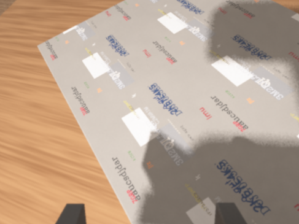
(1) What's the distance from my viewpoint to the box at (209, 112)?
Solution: 7.1 inches.
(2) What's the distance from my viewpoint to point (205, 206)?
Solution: 5.8 inches.
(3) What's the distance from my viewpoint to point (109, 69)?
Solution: 8.7 inches.
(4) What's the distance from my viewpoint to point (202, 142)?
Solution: 6.6 inches.
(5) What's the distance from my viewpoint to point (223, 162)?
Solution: 6.2 inches.
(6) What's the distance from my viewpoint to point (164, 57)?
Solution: 8.5 inches.
